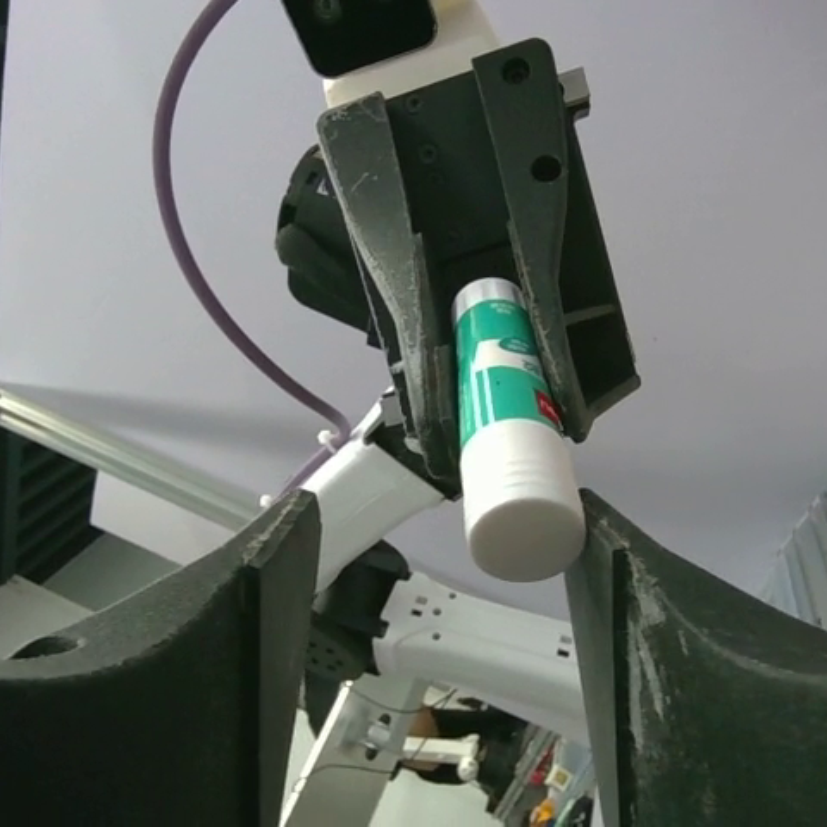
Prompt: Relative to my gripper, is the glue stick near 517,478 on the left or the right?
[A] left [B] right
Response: B

